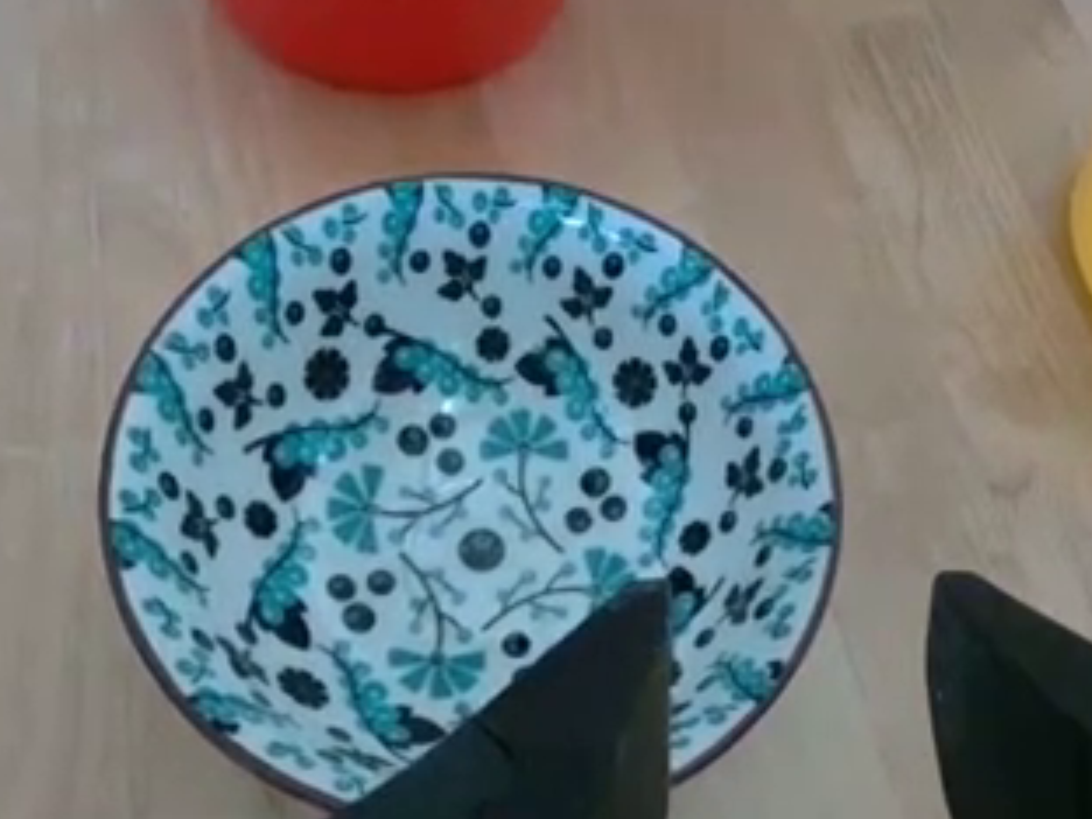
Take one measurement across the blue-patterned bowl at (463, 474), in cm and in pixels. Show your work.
Physical size ≈ 11.8 cm
Opposite edges: (104, 511), (830, 457)
Size in pixels = sqrt((830 - 104)^2 + (511 - 457)^2) = 728 px
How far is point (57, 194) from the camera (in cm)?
25.9
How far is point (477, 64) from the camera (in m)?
0.289
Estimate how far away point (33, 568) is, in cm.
21.9
